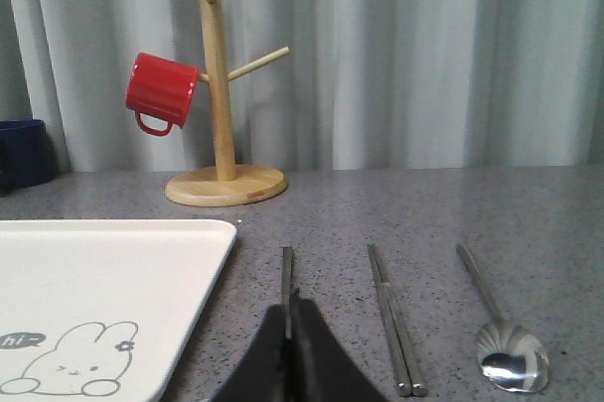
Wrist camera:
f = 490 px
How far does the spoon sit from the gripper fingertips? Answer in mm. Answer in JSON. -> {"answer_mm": 213}
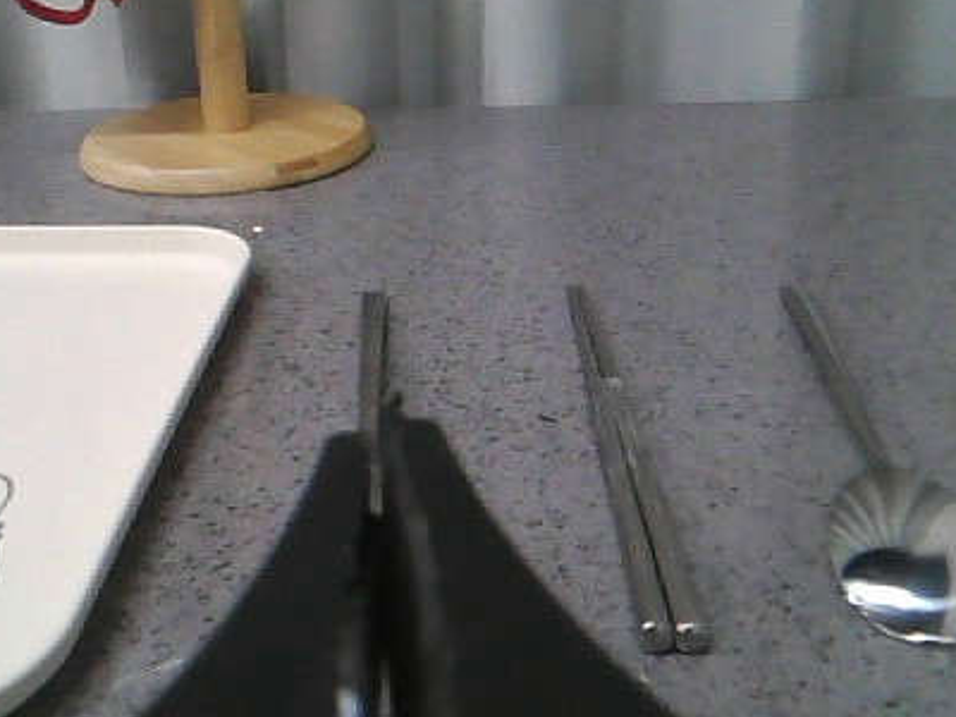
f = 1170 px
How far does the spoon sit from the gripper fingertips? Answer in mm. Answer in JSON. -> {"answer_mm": 209}
